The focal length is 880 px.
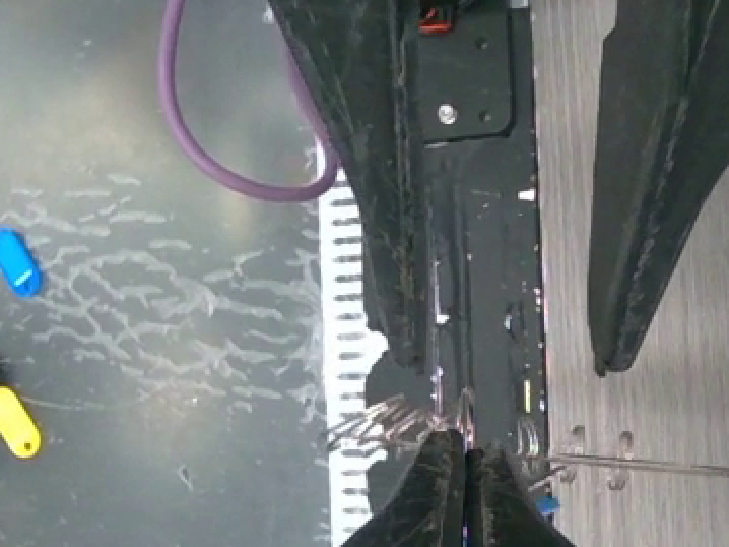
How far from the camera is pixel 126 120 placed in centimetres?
57.8

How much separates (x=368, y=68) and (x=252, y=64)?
450 mm

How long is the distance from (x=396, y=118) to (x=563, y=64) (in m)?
0.384

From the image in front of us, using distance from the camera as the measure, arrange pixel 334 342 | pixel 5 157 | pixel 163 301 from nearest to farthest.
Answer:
1. pixel 334 342
2. pixel 163 301
3. pixel 5 157

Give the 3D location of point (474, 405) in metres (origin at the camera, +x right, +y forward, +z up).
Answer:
(0.061, 0.477, -0.073)

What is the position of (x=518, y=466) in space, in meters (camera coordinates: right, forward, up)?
(0.084, 0.463, -0.104)

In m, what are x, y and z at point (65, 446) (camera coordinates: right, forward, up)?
(-0.185, 0.575, -0.110)

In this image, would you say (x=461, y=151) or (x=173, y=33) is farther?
(x=173, y=33)

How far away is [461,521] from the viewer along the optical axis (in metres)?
0.101

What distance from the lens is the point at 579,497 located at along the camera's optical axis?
1.477ft

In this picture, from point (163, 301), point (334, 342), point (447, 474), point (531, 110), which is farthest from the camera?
point (163, 301)

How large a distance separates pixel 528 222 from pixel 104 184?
272 mm

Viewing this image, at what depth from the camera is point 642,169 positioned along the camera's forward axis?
125mm

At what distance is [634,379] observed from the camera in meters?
0.444

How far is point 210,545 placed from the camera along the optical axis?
1.740ft

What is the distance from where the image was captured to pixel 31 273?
0.591 meters

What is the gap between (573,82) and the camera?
473 mm

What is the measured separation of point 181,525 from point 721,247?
35.2cm

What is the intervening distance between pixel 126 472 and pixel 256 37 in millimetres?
275

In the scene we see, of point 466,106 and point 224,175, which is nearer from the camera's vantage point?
point 466,106

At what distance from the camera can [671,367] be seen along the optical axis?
437mm

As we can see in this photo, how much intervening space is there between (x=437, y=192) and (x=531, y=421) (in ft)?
0.451

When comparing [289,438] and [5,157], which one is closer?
[289,438]
